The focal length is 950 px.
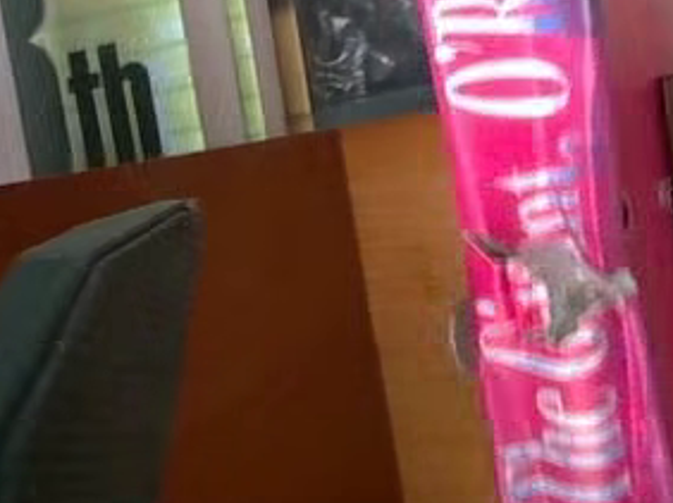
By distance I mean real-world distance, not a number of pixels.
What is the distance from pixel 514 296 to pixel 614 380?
0.048 feet

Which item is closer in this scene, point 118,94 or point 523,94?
point 523,94

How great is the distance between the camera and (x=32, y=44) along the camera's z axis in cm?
29.1

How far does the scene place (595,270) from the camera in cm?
10.5

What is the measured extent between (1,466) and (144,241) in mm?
30

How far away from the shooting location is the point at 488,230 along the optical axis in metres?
0.11

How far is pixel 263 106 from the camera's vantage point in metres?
0.31

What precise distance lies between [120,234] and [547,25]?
5.2cm

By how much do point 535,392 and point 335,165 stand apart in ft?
0.70

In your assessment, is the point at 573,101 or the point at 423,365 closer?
the point at 573,101

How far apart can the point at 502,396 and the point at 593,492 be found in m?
0.01

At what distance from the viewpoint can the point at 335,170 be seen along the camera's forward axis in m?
0.32

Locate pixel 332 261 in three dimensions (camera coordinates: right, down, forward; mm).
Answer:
(0, 3, 312)

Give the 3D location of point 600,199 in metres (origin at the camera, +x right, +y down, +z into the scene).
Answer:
(0.030, -0.006, 0.106)

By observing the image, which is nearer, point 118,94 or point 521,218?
point 521,218

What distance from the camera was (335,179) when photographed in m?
0.32

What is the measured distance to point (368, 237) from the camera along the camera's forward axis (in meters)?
0.33

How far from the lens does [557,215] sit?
0.11 metres

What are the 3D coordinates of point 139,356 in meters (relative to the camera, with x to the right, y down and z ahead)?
(-0.018, 0.010, 0.090)

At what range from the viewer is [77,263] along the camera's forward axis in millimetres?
85

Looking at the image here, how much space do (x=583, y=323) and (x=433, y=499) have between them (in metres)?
0.24
